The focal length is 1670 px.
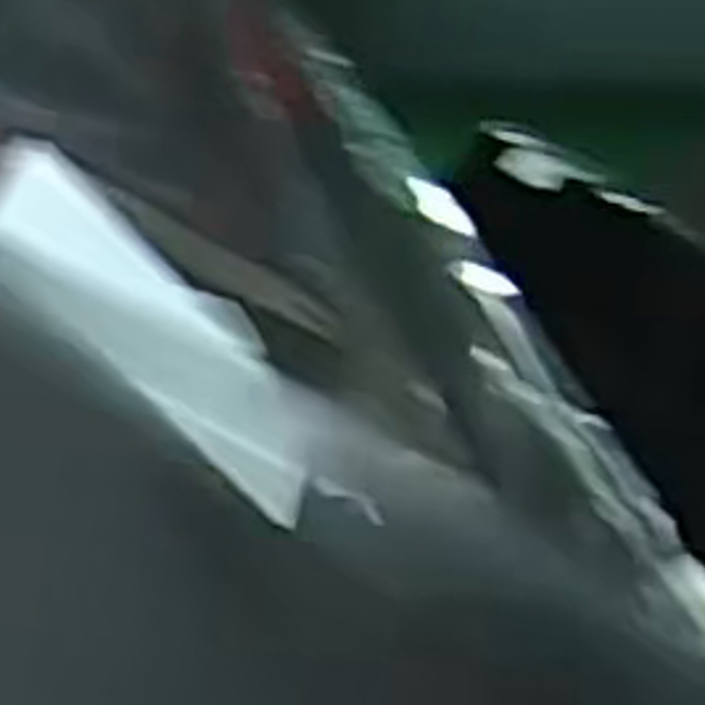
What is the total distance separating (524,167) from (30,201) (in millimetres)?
501

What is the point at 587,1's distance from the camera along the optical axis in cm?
115.5

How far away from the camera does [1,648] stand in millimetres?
173

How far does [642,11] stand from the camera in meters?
1.134

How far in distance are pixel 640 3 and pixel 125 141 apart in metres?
0.925

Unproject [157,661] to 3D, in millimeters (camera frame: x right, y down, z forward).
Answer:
(-21, 33, 183)

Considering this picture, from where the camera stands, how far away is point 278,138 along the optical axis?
283 mm

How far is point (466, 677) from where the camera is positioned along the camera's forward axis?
200mm

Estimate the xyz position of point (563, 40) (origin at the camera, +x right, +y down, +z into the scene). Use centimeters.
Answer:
(14.9, -22.0, 117.9)

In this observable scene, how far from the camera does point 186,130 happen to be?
0.270m

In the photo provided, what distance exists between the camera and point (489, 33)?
3.924ft

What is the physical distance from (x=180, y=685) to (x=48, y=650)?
0.016 metres

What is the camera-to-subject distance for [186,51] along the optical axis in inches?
10.90

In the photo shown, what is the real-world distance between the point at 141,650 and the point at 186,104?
0.116m

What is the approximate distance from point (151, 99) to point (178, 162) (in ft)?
0.040

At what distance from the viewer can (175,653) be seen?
185mm

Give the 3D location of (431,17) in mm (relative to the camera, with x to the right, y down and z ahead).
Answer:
(58, -244, 1210)
